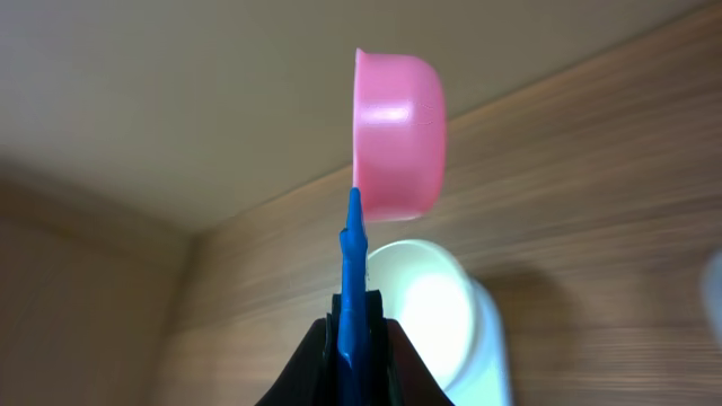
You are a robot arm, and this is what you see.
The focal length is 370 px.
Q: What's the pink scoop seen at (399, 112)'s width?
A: 3.3 centimetres or so.
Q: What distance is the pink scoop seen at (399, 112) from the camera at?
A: The pink scoop seen at (399, 112) sits about 12.6 centimetres away.
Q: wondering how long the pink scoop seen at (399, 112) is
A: I'd put the pink scoop seen at (399, 112) at 6.2 centimetres.
